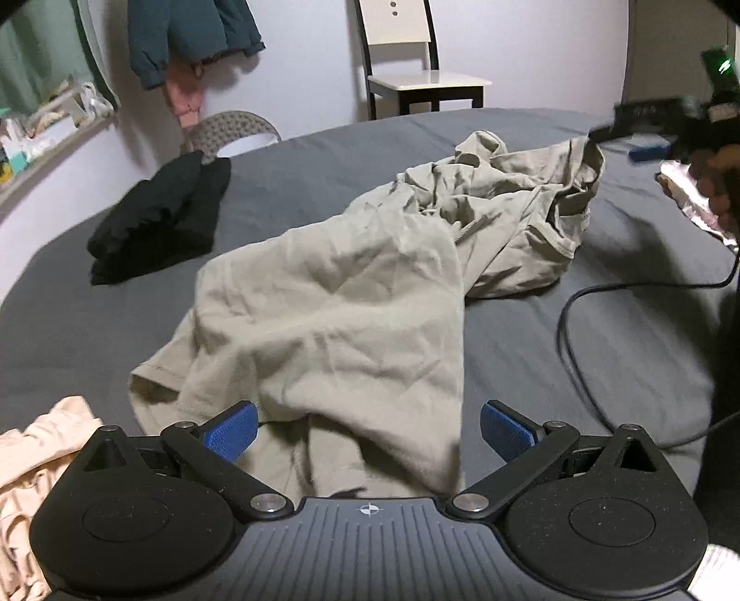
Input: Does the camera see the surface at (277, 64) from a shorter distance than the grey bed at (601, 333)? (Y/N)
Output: N
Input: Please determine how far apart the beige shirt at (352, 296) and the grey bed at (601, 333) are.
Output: roughly 17.7 cm
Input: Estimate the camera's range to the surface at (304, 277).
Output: roughly 18.0 cm
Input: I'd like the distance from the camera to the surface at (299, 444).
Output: roughly 17.0 cm
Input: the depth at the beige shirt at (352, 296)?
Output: roughly 18.4 cm
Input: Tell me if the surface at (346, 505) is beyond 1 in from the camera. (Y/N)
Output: Y
